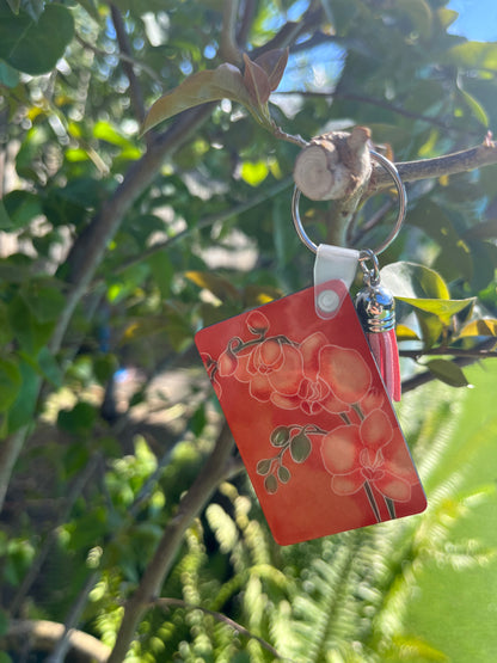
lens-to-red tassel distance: 24.7 centimeters.
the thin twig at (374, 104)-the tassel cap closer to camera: The tassel cap.
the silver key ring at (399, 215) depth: 23.9 centimeters.
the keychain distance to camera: 25.5 centimeters.
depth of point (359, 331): 24.9 centimeters.
